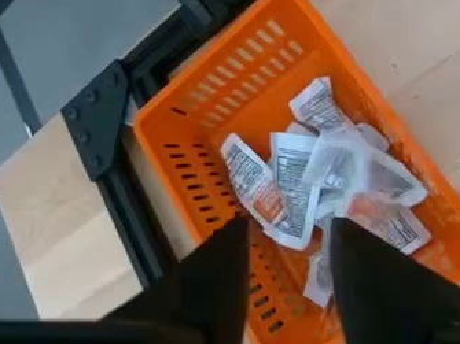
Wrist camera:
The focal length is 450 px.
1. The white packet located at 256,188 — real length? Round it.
6 centimeters
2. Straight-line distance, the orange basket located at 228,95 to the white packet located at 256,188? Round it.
6 centimeters
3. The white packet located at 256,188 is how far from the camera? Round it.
26 centimeters
